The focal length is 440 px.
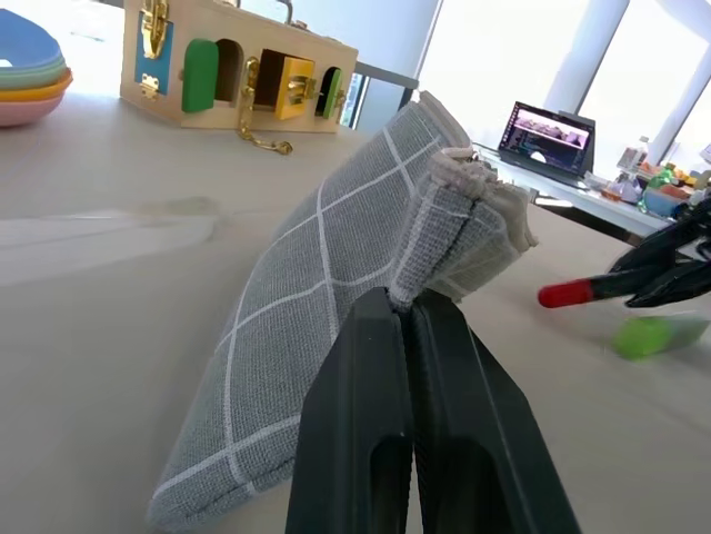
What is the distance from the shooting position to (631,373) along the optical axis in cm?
25.7

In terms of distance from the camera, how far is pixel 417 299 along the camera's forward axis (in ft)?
0.26

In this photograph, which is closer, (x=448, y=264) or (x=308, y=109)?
(x=448, y=264)

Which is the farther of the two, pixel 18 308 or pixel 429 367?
pixel 18 308

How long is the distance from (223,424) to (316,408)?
0.06 metres

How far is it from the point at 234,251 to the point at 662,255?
0.28 metres

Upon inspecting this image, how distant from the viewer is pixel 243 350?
12.5 centimetres

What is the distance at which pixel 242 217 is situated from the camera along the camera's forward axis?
0.948ft

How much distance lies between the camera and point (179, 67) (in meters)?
0.43

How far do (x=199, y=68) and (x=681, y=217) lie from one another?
0.43 meters

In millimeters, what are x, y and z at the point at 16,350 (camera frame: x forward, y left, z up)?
(136, 107, -25)

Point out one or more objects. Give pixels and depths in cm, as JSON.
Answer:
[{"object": "grey plaid pouch", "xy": [334, 279], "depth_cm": 13.3}]

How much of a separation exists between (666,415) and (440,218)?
0.739 ft

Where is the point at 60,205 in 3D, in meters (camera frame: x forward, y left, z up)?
(0.231, 0.157, 0.035)

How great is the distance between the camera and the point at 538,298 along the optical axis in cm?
31.1

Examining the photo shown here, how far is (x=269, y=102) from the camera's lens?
54.3 cm

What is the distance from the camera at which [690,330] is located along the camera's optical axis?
30.5 centimetres

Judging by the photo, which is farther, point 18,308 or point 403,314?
point 18,308
